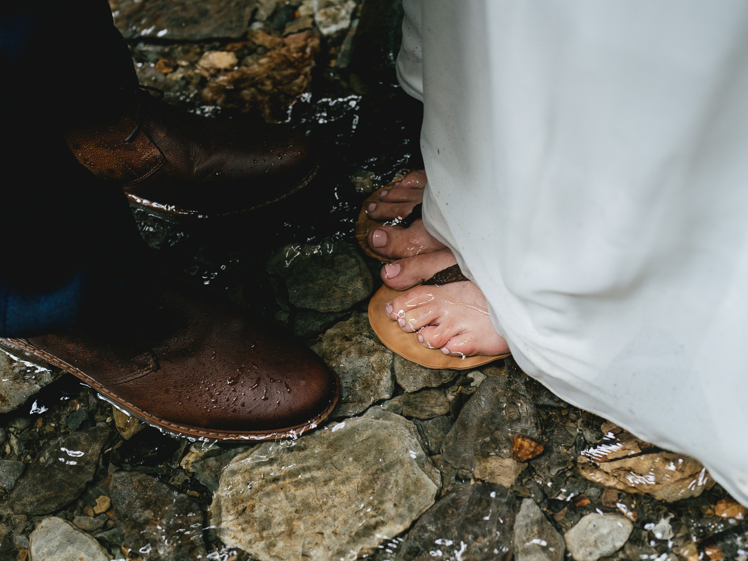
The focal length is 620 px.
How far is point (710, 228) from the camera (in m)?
0.365
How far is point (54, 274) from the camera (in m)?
0.383
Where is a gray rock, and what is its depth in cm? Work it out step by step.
Position in the image: (318, 477)
Endpoints: (215, 525), (430, 462)
Span in the image = √((430 - 215)² + (525 - 462)²) = 224 px
Actual span ≈ 16.9 cm
Depth = focal length × actual span / span in the image = 620 × 16.9 / 224 = 46.8 cm
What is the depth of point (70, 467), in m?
0.495
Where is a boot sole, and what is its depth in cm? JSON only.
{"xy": [149, 418], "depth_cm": 49.5}
